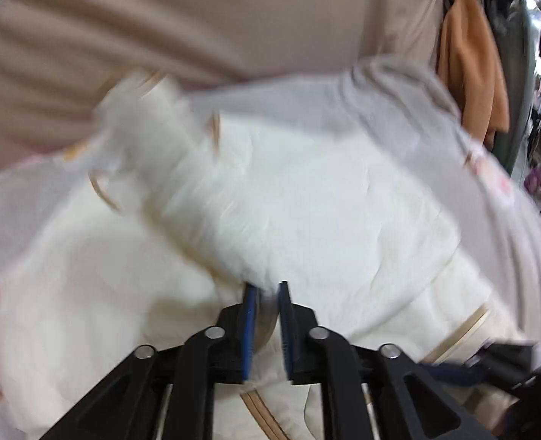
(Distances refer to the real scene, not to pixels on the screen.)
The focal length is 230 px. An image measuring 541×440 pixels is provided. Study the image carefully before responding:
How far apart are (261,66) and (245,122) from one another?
225mm

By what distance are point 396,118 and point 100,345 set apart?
55.1 centimetres

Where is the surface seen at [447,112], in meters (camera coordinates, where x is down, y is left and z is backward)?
(-0.279, -0.452, -0.425)

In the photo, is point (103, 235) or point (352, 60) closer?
point (103, 235)

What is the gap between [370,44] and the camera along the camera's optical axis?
43.9cm

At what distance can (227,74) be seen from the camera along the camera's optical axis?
1.248 feet

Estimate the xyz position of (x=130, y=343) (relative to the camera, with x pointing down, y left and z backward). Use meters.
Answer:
(0.099, 0.114, -0.147)

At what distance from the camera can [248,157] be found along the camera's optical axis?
0.239m

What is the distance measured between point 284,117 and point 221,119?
4.98 inches

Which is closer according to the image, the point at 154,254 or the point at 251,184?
the point at 154,254

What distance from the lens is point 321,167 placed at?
0.777 ft

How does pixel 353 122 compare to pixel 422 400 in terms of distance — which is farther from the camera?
pixel 353 122

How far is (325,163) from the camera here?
0.796ft

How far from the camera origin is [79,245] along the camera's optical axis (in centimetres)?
18.3

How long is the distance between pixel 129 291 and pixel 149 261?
0.033 metres

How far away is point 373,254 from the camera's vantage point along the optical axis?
0.175 metres

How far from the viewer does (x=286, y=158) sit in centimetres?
24.2
